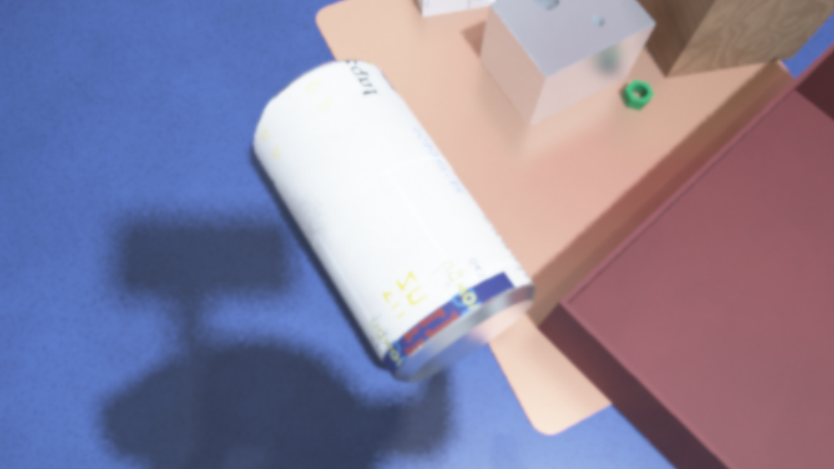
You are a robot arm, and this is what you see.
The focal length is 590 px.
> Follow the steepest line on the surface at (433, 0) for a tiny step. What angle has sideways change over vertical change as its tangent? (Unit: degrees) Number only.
1
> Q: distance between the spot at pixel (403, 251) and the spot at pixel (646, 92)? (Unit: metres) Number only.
0.178
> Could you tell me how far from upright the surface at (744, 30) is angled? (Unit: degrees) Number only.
0
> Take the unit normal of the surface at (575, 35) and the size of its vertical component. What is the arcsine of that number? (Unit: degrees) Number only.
90
